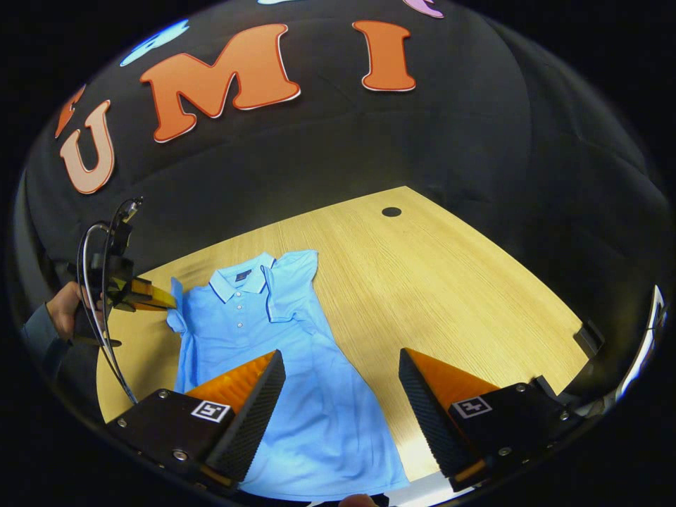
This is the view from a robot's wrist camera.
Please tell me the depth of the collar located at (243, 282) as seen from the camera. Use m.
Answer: Maybe 0.448 meters.
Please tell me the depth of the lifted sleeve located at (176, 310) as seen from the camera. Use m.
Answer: Maybe 0.333 meters.
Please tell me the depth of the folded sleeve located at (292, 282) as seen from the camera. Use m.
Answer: Maybe 0.410 meters.
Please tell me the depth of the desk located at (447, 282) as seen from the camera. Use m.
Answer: Maybe 0.349 meters.
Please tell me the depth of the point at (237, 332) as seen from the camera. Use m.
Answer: Maybe 0.335 meters.
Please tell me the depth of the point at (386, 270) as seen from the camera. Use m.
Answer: Maybe 0.402 meters.
